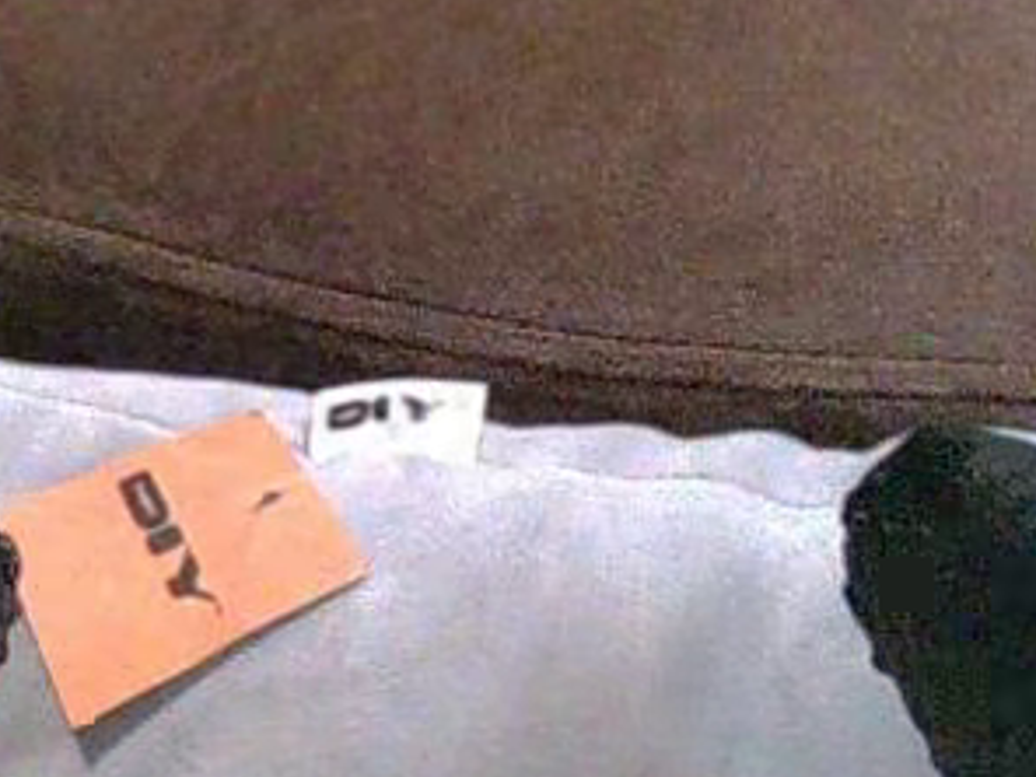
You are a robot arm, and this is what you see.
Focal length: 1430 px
Does a 1.5 inches opening suffice to grasp the orange tag across its width? True or false?
=> false
Find the depth of the orange tag.
=> 9.0 inches
How long would a straight line from the orange tag at (197, 540) to the small white label at (376, 418) be?
=> 1.4 inches
